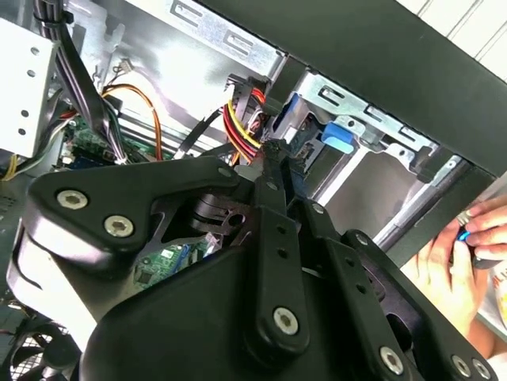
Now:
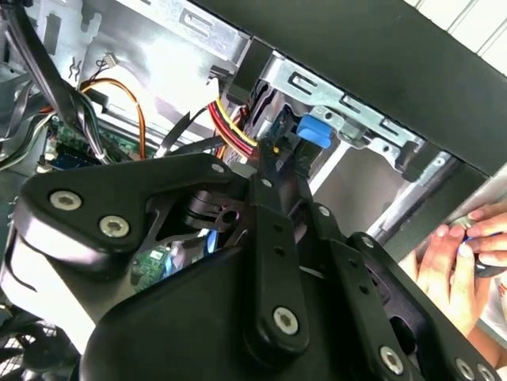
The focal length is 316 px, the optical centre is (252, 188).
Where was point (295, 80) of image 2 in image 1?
[324, 93]
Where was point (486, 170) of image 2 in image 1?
[494, 171]
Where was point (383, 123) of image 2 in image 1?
[401, 130]
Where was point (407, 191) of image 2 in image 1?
[421, 191]
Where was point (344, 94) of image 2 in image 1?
[368, 104]
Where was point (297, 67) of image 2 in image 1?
[327, 81]
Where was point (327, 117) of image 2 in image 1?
[350, 124]
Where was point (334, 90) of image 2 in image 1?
[360, 102]
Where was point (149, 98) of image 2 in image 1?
[162, 101]
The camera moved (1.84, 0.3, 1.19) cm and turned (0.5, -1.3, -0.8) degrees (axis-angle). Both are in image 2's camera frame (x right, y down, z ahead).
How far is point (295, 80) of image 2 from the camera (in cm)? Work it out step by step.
In image 1: (324, 93)
Lens distortion: small
Corrected for the turn = (324, 93) rotated by (-0.5, 1.3, 0.8) degrees = (333, 97)
Parallax in x = 333 - 295 = 38 px
Pixels from centre = 333 - 252 = 81 px
Depth = (focal length · move right - pixels from centre · move ahead) / parallax = (316 · 1.84 - 81 · 1.19) / 38 = (581.44 - 96.39) / 38 = 485.05 / 38 = 12.8 cm
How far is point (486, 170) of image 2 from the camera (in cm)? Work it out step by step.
In image 1: (494, 171)
Lens distortion: small
Corrected for the turn = (494, 171) rotated by (-0.5, 1.3, 0.8) degrees = (506, 177)
Parallax in x = 506 - 486 = 20 px
Pixels from centre = 506 - 252 = 254 px
Depth = (focal length · move right - pixels from centre · move ahead) / parallax = (316 · 1.84 - 254 · 1.19) / 20 = (581.44 - 302.26) / 20 = 279.18 / 20 = 14.0 cm
